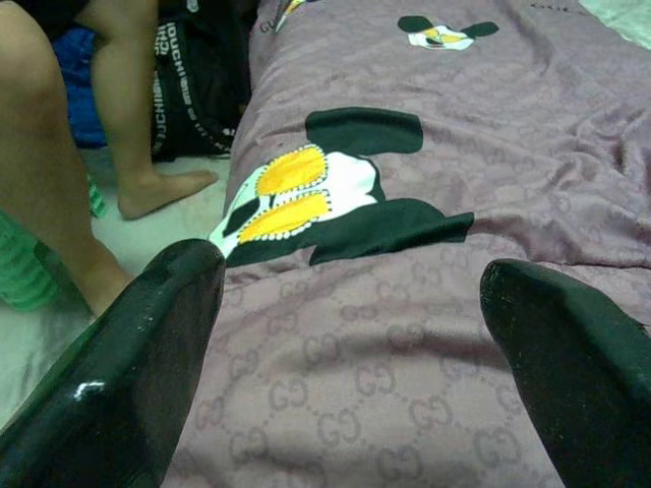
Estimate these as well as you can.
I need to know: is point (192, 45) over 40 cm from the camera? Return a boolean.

true

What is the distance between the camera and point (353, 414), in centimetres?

Point (353, 414) sits about 16.4 cm away.

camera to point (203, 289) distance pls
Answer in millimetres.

87 mm from the camera.

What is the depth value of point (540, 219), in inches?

It's 9.7 in away.

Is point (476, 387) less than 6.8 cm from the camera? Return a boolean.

false

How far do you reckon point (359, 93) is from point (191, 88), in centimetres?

It's about 72.8 cm.

